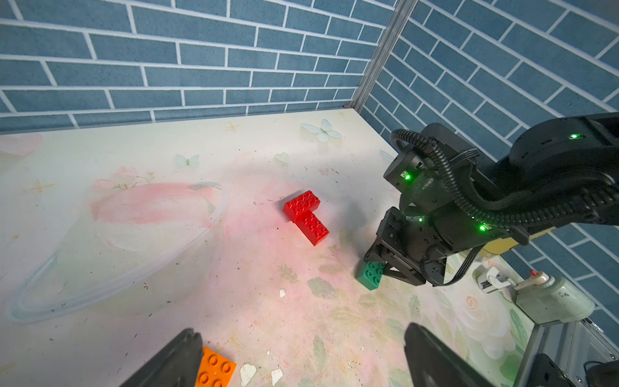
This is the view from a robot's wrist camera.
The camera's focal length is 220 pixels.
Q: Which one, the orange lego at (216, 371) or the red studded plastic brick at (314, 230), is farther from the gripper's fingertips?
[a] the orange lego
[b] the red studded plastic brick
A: [b] the red studded plastic brick
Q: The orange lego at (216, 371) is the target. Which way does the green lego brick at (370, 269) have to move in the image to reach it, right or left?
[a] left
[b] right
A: [a] left
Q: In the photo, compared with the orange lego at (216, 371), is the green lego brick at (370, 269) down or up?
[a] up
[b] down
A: [a] up
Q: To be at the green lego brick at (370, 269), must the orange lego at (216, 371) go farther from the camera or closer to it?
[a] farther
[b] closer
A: [a] farther
